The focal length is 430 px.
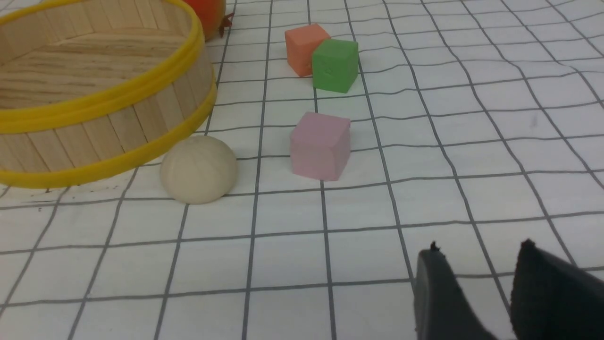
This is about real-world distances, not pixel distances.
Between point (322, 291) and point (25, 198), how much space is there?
238 mm

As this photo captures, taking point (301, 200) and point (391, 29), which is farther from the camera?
point (391, 29)

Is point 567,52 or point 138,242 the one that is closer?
point 138,242

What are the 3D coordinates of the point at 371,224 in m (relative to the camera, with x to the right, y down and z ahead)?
(0.039, 0.030, 0.275)

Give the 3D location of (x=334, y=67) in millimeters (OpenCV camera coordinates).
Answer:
(21, -97, 378)

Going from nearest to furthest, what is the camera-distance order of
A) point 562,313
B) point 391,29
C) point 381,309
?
1. point 562,313
2. point 381,309
3. point 391,29

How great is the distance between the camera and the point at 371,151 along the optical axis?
0.329 metres

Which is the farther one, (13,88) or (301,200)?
(13,88)

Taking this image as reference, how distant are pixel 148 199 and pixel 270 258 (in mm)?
108

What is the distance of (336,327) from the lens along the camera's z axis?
22.7cm

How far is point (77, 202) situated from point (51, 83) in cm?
14.0

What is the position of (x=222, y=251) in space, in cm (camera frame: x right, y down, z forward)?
(-5.6, 4.6, 27.0)

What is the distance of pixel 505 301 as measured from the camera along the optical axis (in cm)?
23.0

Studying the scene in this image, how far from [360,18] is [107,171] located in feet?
1.091

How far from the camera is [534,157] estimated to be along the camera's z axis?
30.9cm

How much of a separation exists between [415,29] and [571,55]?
0.155m

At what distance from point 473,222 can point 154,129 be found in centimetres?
24.1

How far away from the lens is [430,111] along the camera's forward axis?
362mm

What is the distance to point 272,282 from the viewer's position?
9.84 inches

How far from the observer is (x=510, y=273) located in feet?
0.794

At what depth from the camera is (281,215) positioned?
0.288m

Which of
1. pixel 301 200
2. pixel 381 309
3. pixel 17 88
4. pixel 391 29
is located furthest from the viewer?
pixel 391 29

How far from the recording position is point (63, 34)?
0.437m
